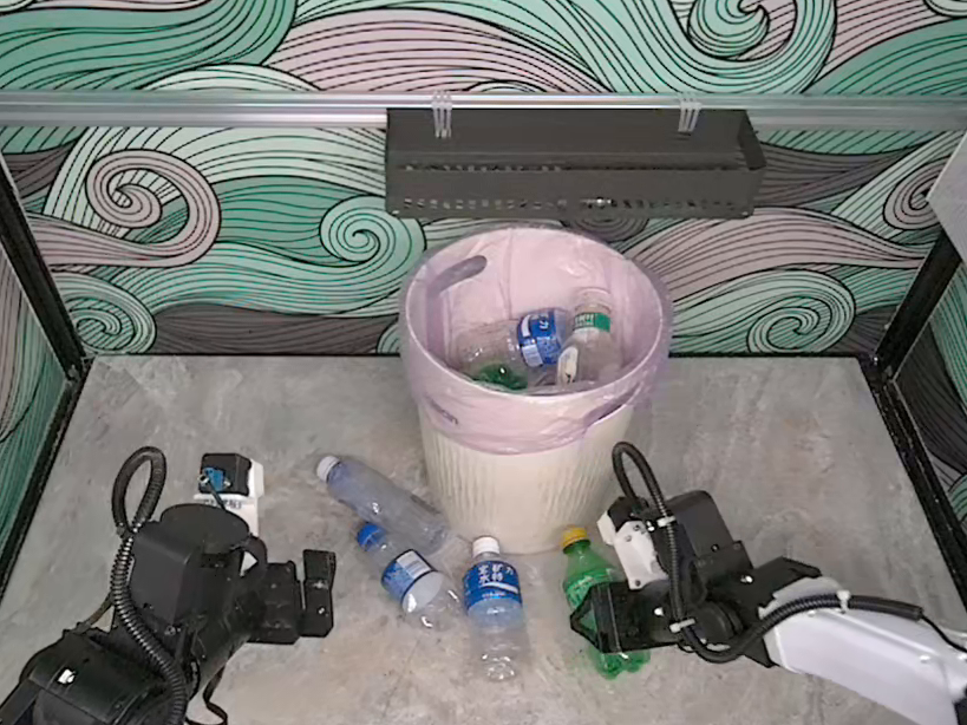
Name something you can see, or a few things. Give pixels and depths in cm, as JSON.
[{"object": "clear bottle white cap", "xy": [376, 498], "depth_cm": 102.5}]
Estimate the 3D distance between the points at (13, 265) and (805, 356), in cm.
109.6
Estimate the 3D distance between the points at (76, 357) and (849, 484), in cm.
107.7
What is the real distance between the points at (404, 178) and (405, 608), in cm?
46.0
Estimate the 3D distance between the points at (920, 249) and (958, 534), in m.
0.378
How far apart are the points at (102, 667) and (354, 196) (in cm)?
73.0
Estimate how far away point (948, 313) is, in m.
1.142
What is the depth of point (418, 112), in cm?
95.4
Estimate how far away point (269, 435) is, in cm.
114.8
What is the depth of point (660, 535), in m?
0.744
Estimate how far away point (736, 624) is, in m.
0.661
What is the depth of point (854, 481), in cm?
109.7
